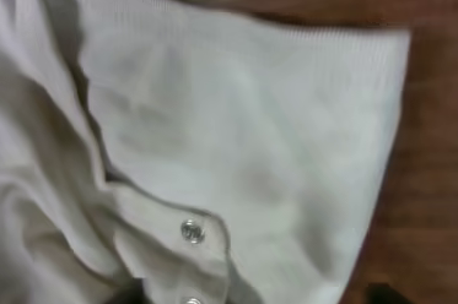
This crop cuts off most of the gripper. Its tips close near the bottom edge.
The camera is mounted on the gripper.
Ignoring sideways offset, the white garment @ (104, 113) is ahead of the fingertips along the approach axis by 6.4cm.
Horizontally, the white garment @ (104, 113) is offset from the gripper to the left.
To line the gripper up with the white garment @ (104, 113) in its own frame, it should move 5.9cm to the left and 2.5cm up.
